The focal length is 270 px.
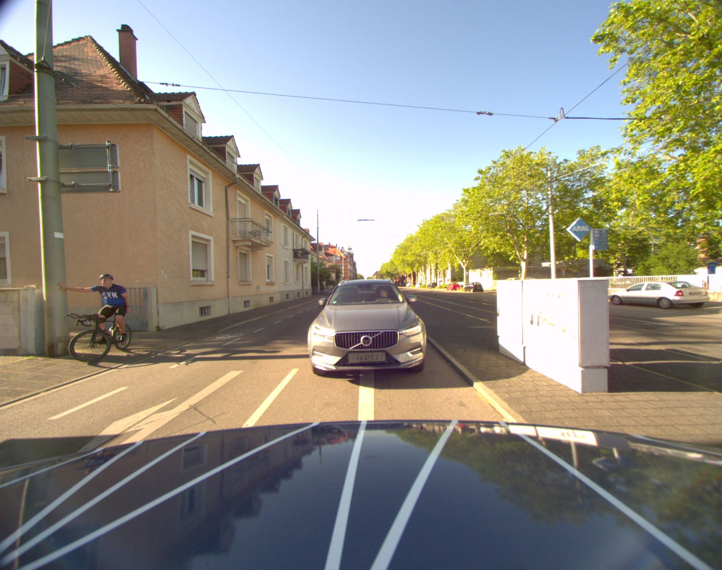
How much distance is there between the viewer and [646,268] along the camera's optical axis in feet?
79.5

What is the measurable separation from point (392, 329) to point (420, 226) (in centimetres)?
6017

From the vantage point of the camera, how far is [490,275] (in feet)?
145

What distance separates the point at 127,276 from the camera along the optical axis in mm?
9355

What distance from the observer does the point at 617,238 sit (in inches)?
1618

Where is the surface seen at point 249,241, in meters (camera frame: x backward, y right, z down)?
(-14.80, -6.13, -2.36)

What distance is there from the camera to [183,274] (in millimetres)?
10729

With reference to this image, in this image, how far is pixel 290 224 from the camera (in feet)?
82.3

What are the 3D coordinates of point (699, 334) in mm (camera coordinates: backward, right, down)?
(-6968, 8945, 1309)

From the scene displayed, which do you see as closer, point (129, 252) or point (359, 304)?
point (359, 304)

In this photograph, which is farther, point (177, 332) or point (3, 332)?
point (177, 332)

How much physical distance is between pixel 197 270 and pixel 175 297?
2.01 metres

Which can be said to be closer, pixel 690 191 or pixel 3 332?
pixel 3 332

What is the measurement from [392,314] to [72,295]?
7224mm

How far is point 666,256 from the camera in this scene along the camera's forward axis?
68.8ft

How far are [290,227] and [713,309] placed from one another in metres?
28.1

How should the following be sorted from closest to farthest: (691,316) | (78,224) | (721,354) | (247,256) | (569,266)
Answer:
(721,354) → (78,224) → (691,316) → (247,256) → (569,266)

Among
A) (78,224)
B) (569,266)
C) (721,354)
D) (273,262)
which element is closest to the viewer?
(721,354)

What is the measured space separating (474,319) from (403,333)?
7.78m

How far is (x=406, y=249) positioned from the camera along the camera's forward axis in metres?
79.4

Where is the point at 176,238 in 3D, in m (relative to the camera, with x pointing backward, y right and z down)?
(-10.43, -7.11, -1.79)

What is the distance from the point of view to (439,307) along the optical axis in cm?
1563

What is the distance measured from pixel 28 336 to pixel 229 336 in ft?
14.7
